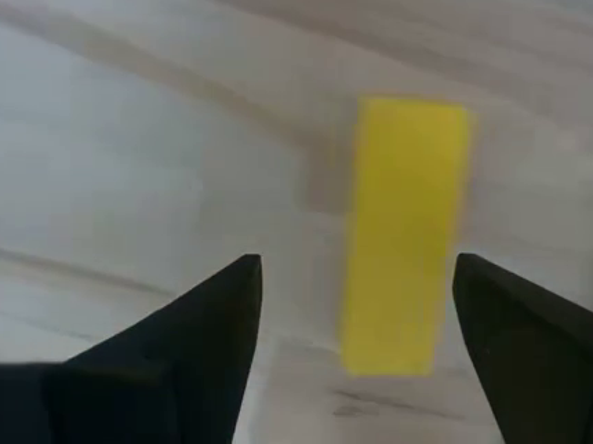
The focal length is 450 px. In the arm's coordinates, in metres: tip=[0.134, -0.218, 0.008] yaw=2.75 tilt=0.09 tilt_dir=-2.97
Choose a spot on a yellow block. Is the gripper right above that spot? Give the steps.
Yellow block: pixel (413, 131)
Spot straight below the gripper: (353, 249)
Gap right in the image ≈ 0.015 m
Gap up in the image ≈ 0.032 m
Image right, in the arm's axes = (cos(yaw), sin(yaw)) = (cos(2.75), sin(2.75)) = (-0.924, 0.382)
Image up, in the arm's axes = (-sin(yaw), cos(yaw)) = (-0.382, -0.924)
Move = gap right × image right + gap up × image up = 0.015 × (-0.924, 0.382) + 0.032 × (-0.382, -0.924) = (-0.026, -0.024) m
Target = tip + move = (0.134, -0.218) + (-0.026, -0.024) = (0.108, -0.242) m
Distance to move = √((-0.026)² + (-0.024)²) = 0.035 m
Lined up (within 0.02 m)? 0.035 ≥ 0.02, so no
